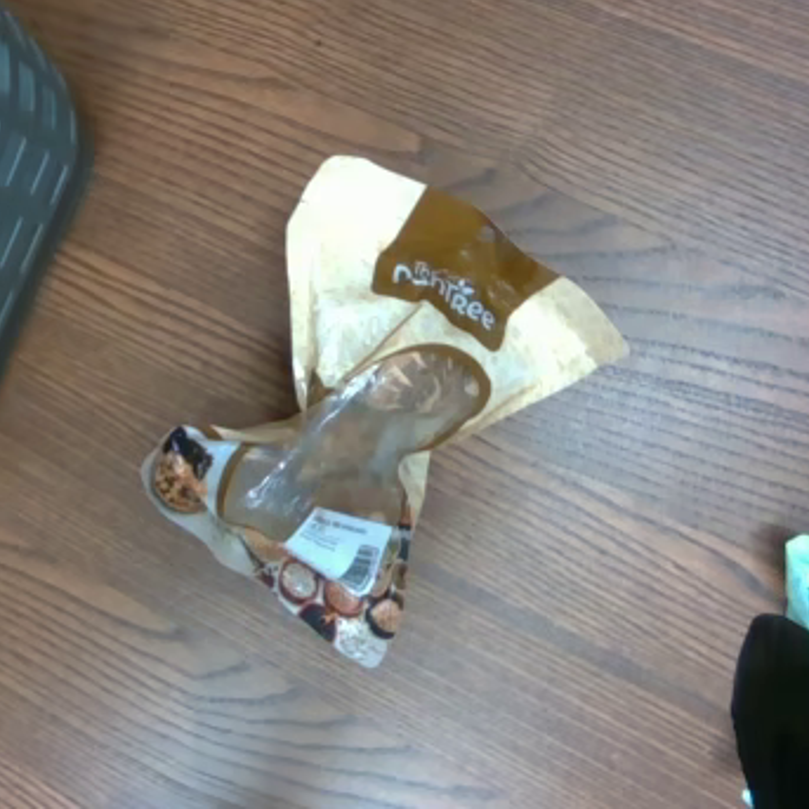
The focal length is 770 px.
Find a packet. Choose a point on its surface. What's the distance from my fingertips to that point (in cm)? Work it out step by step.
Where the fingertips would meet: pixel (317, 659), depth ≈ 9.5 cm
Packet: pixel (444, 333), depth ≈ 32.6 cm
Ahead = object depth - fingertip depth = 32.6 - 9.5 = 23.1 cm
Right of the fingertips ≈ 5.2 cm
Down from the fingertips ≈ -5.7 cm
Total distance = √(ahead² + right² + down²) = √(23.1² + 5.2² + (-5.7)²) = 24.4 cm
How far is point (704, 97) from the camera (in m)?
0.362
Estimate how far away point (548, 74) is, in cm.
37.3
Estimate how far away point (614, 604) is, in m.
0.375
